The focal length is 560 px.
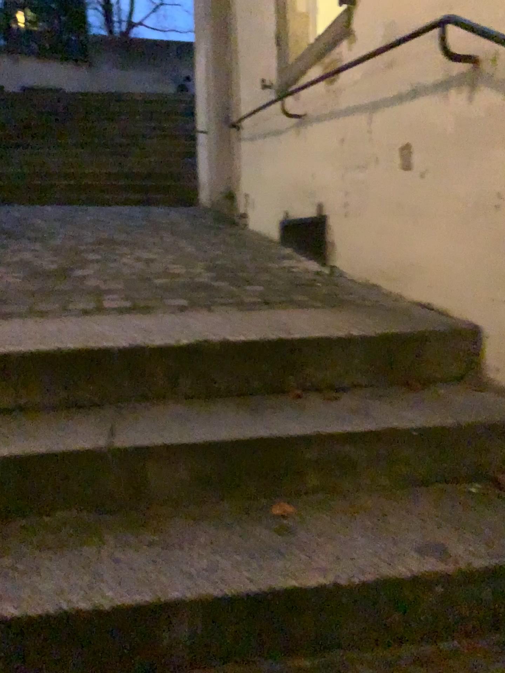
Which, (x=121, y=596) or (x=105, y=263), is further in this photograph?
(x=105, y=263)

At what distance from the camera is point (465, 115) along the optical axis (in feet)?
5.25

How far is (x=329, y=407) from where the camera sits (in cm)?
144

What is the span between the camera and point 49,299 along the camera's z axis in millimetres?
1967

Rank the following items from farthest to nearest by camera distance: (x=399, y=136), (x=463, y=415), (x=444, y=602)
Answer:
(x=399, y=136) > (x=463, y=415) > (x=444, y=602)

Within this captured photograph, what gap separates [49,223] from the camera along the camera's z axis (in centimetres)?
415

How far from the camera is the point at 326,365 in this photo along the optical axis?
5.29 feet

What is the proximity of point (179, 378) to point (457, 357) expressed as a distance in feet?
2.67

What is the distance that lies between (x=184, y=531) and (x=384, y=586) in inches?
16.2

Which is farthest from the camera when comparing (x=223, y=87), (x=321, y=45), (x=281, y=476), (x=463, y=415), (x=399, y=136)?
(x=223, y=87)

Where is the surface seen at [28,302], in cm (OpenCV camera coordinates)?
(-77, -9, 194)

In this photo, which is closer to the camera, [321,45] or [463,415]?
[463,415]

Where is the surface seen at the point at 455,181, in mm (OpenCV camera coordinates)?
(605, -439, 1674)

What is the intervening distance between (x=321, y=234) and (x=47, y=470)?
1.91 meters

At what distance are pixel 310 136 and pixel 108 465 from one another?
7.03 feet

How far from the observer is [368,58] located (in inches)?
86.2

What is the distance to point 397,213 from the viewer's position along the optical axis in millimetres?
2037

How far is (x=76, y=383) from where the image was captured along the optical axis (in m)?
1.47

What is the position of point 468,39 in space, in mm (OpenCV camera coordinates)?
(598, -799, 1552)

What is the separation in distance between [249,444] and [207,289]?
3.11 feet

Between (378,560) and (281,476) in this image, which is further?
(281,476)

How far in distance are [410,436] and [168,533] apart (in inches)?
24.2

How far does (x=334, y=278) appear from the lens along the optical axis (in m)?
2.44
